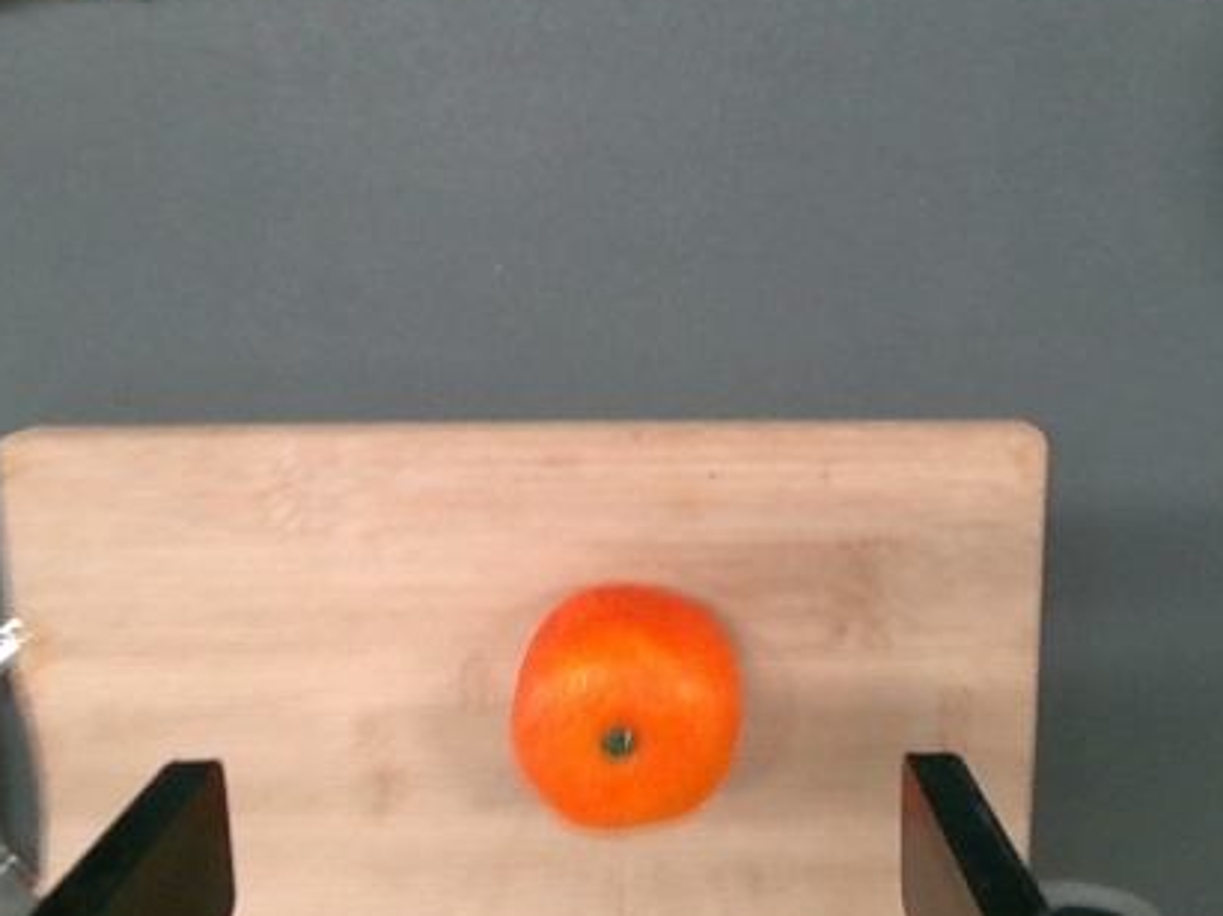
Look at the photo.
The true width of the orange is 65mm.
